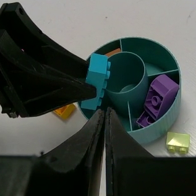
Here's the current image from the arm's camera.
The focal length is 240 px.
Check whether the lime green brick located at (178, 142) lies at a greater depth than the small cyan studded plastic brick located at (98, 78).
yes
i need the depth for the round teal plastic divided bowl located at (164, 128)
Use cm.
About 34.2 centimeters from the camera.
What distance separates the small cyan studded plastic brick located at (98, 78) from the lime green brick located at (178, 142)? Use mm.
Looks like 162 millimeters.
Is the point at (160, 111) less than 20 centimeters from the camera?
no
